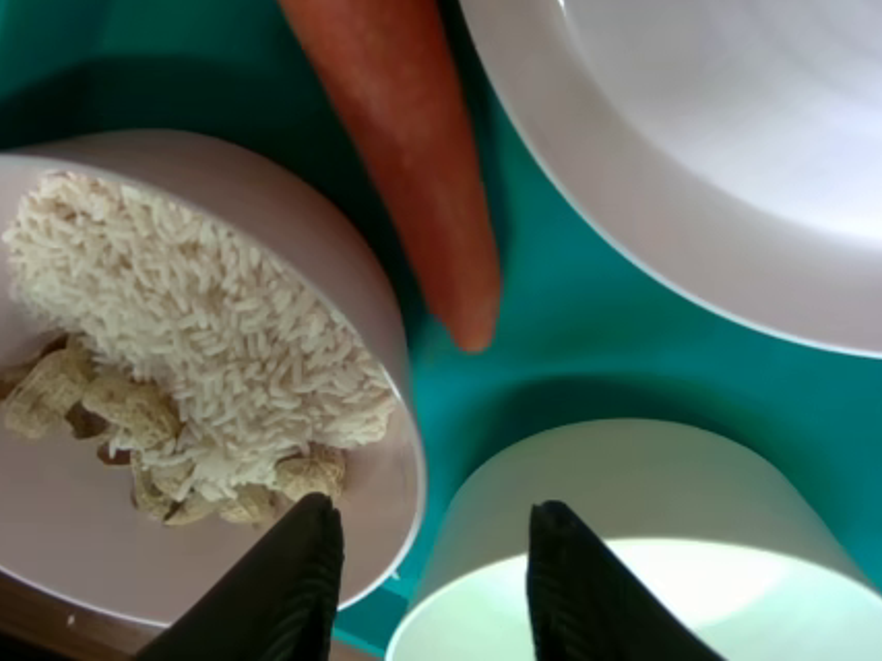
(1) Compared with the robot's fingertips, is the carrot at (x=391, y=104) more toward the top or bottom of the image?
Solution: Top
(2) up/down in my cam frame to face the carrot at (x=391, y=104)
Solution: Up
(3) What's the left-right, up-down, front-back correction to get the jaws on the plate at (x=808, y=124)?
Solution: 7.1 cm to the right; 4.5 cm up; 5.5 cm forward
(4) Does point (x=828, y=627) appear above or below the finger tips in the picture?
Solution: Below
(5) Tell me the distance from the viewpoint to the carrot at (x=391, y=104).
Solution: Approximately 11.2 cm
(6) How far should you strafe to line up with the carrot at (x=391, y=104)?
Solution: 0.6 cm to the left
